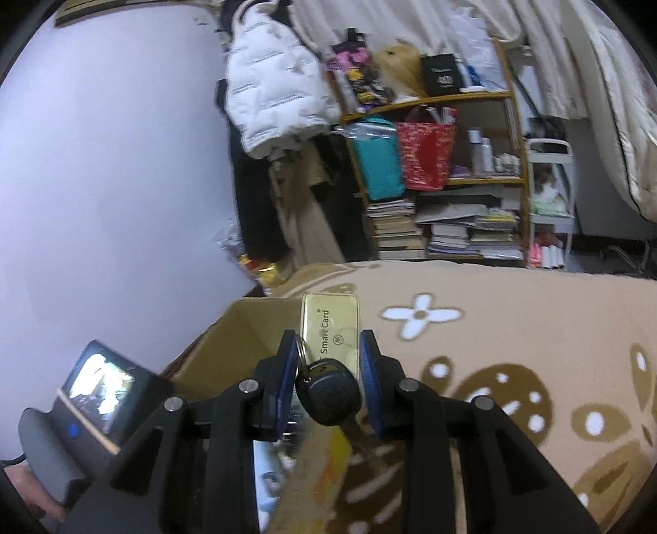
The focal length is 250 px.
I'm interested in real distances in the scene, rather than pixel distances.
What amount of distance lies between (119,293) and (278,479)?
3.226ft

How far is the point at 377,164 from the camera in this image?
33.27 inches

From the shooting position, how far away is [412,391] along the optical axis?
72mm

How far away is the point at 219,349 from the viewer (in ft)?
0.77

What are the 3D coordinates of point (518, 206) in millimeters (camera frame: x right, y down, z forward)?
(737, -258, 761)

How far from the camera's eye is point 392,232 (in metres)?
1.01

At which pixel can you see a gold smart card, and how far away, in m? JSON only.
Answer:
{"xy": [331, 329], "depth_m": 0.121}

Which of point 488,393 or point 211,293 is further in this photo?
point 211,293

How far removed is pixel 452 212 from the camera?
889 millimetres

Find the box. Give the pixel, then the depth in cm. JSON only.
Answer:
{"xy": [230, 345], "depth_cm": 25.0}

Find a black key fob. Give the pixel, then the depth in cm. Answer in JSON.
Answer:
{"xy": [333, 397], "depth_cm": 9.8}

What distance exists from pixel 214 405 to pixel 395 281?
37.5 cm

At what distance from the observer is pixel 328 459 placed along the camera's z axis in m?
0.14

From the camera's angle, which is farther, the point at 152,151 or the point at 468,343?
the point at 152,151

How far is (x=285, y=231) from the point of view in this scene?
3.407 feet

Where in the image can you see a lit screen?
(103, 382)

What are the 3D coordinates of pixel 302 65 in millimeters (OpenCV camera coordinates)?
(-92, -714, 655)

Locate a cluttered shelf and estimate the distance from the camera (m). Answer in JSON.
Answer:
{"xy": [444, 164], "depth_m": 0.741}

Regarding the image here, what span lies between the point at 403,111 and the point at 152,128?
1.02m

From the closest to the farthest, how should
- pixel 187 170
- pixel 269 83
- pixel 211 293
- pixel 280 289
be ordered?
pixel 280 289
pixel 269 83
pixel 187 170
pixel 211 293

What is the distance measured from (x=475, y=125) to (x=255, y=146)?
862 mm

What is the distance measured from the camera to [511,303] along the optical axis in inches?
10.79
